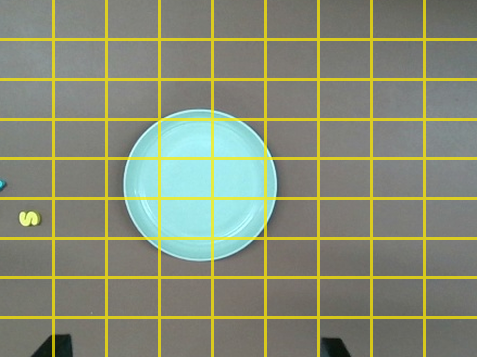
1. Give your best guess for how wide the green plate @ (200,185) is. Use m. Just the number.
0.200
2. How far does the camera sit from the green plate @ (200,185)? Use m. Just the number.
0.567
